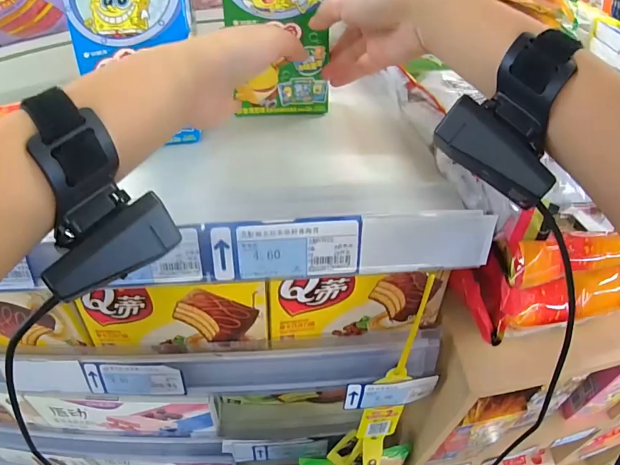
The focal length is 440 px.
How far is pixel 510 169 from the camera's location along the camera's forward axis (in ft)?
0.719

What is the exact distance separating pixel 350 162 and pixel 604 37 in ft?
13.347

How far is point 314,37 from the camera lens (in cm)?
36.5

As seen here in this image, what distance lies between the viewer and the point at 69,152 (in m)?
0.163

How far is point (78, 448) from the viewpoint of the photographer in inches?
21.16

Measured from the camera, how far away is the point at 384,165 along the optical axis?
35.3 cm

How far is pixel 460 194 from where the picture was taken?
0.326 metres

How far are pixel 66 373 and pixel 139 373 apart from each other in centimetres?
7.3

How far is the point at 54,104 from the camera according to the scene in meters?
0.164

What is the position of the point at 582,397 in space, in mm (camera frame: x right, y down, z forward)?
(424, 236, 539)

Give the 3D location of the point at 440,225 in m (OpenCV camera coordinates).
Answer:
(0.089, -0.006, 0.290)

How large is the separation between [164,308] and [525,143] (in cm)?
28.8

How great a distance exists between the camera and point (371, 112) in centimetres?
42.3

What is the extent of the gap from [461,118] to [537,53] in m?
0.059

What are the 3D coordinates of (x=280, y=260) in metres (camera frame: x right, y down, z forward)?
(-0.019, 0.017, 0.275)

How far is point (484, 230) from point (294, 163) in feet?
0.509

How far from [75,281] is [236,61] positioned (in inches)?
6.00

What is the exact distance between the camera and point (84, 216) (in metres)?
0.188
